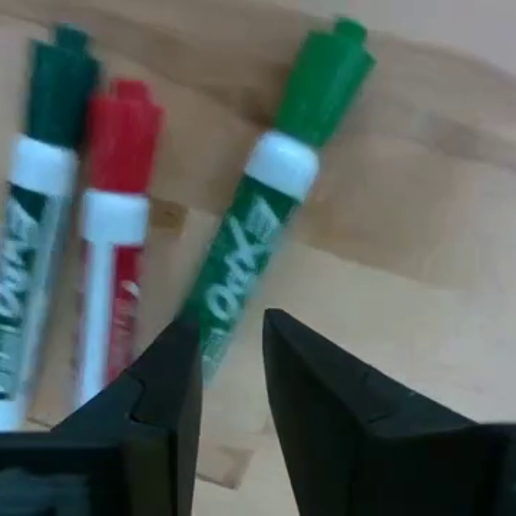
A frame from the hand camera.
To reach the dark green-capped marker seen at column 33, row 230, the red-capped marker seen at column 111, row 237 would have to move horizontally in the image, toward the left.
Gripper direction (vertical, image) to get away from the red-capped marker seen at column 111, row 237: down.
